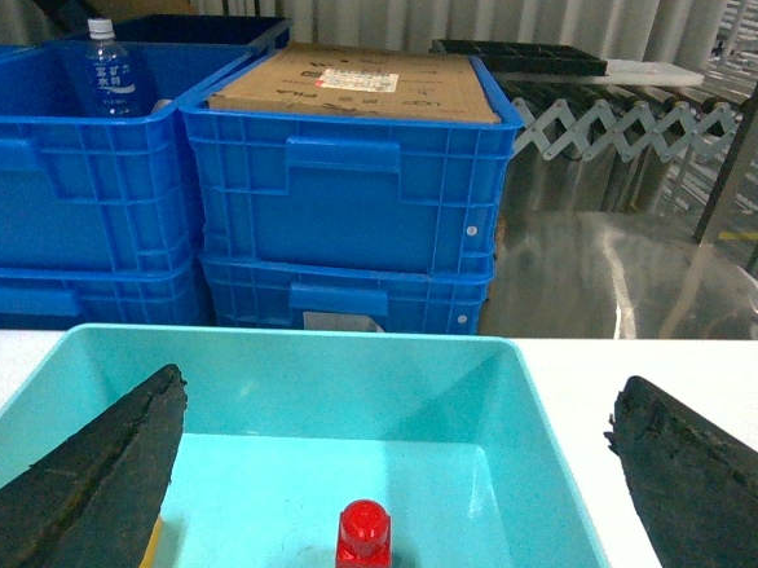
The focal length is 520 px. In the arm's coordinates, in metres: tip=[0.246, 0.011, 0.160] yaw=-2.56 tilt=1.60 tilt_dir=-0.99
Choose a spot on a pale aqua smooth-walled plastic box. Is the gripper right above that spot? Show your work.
Pale aqua smooth-walled plastic box: pixel (320, 375)
Going straight down, the gripper lands: below the picture
Gap right in the picture ≈ -0.034 m
Gap up in the picture ≈ 0.215 m
Picture right, in the arm's axes = (cos(yaw), sin(yaw)) = (cos(-2.56), sin(-2.56)) = (-0.836, -0.549)
Picture up, in the arm's axes = (-sin(yaw), cos(yaw)) = (0.549, -0.836)
Move = gap right × picture right + gap up × picture up = -0.034 × (-0.836, -0.549) + 0.215 × (0.549, -0.836) = (0.146, -0.161) m
Goal = tip + move = (0.246, 0.011) + (0.146, -0.161) = (0.392, -0.150) m
Length of the move = √(0.146² + (-0.161)²) = 0.217 m
Lined up (within 0.02 m)? 0.217 ≥ 0.02, so no
